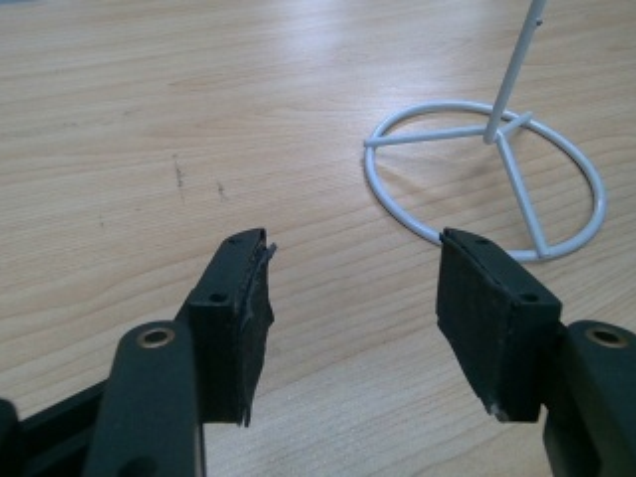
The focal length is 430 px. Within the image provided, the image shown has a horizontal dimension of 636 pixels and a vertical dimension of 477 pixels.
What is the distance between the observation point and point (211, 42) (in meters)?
0.35

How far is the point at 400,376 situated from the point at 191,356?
126mm

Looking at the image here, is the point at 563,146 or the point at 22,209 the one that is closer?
the point at 22,209

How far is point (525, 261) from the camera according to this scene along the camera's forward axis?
0.700 ft

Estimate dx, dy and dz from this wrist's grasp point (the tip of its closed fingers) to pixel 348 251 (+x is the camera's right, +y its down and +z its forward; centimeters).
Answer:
(0.8, -0.1, 10.1)

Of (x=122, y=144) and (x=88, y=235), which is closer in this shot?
(x=88, y=235)

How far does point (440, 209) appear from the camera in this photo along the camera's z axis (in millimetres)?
237

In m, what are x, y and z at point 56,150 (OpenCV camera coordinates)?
(-0.157, -0.053, 0.255)

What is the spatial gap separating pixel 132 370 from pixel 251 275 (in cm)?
3.1

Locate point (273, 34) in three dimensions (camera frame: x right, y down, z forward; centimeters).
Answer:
(-3.8, -17.2, 36.2)

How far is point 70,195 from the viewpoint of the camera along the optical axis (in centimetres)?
23.1

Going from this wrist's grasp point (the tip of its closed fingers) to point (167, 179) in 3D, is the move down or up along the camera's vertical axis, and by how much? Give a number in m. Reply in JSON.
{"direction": "up", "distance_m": 0.041}

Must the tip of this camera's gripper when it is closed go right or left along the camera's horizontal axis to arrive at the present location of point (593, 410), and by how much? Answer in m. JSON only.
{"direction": "right", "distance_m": 0.029}

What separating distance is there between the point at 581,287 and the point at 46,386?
23.7 centimetres

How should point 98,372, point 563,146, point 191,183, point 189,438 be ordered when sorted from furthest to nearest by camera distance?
1. point 563,146
2. point 191,183
3. point 98,372
4. point 189,438

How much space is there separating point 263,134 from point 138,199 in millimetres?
88

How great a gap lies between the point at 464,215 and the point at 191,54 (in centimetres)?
24.3

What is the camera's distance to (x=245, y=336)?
7.9cm

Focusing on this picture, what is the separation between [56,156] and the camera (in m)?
0.25

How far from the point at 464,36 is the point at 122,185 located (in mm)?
310

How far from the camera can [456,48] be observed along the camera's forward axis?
360mm

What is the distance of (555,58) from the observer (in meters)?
0.36

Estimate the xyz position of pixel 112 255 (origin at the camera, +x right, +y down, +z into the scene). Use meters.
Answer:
(-0.100, 0.008, 0.207)

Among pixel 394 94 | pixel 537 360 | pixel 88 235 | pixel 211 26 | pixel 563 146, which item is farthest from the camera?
pixel 211 26

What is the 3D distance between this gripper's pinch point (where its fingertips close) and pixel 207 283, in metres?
0.04

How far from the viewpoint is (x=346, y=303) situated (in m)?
0.20
